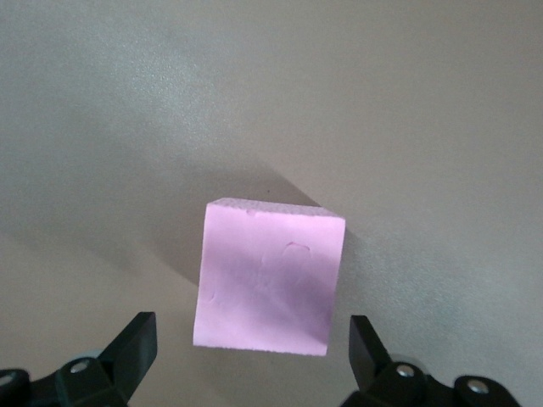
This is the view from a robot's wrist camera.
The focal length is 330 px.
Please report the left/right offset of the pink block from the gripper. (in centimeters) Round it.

Right: 1 centimetre.

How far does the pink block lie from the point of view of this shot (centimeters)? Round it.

~14 centimetres.

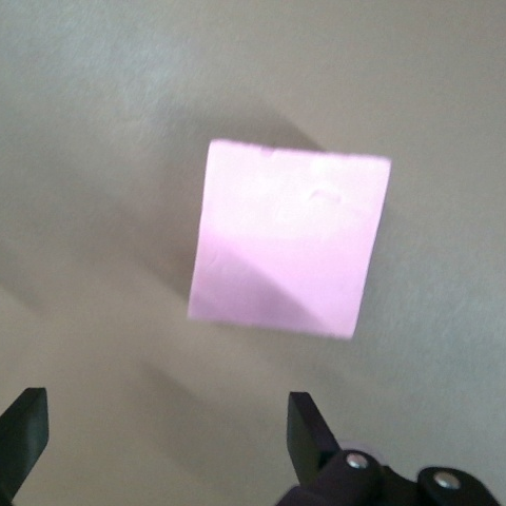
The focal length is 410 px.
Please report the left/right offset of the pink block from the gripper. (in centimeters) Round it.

Right: 4 centimetres.

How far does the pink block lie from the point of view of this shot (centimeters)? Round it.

~14 centimetres.

